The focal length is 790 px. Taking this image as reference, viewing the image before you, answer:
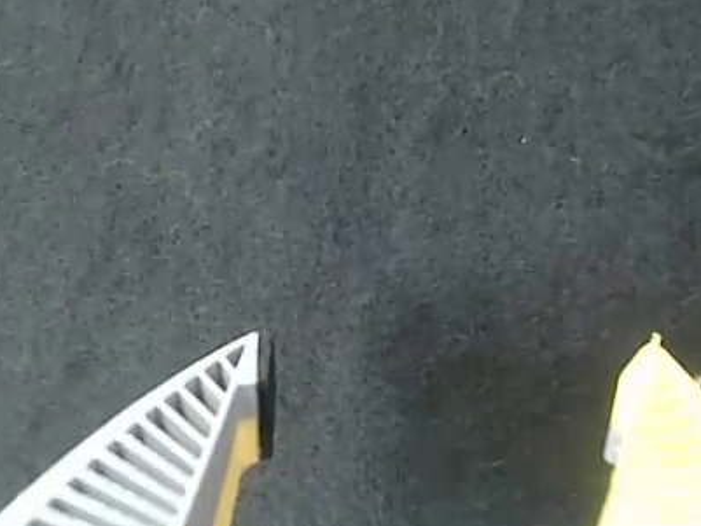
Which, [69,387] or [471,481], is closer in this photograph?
[471,481]

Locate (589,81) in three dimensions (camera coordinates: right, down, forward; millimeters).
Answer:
(43, -33, 145)

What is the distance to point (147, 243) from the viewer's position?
16.3 centimetres

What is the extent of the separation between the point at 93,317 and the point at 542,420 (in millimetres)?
91

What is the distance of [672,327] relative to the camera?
0.136m

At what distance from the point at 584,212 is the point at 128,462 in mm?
88

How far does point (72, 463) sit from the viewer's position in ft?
0.321

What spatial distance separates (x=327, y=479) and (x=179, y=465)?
0.169 feet

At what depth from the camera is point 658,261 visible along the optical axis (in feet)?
0.453

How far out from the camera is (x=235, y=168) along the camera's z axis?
0.160 metres

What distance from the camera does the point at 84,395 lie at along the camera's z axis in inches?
6.37

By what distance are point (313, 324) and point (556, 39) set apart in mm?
69

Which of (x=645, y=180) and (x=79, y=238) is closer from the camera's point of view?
(x=645, y=180)

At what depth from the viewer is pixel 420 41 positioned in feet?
0.504

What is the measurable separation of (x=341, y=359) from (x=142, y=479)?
5.9 centimetres

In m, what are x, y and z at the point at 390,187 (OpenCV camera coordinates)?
(0.008, -0.014, 0.151)

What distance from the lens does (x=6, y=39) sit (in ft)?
0.586

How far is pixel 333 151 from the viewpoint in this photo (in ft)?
0.509

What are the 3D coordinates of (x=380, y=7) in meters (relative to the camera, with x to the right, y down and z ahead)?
(0.006, -0.051, 0.157)

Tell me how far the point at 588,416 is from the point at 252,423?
0.059 meters
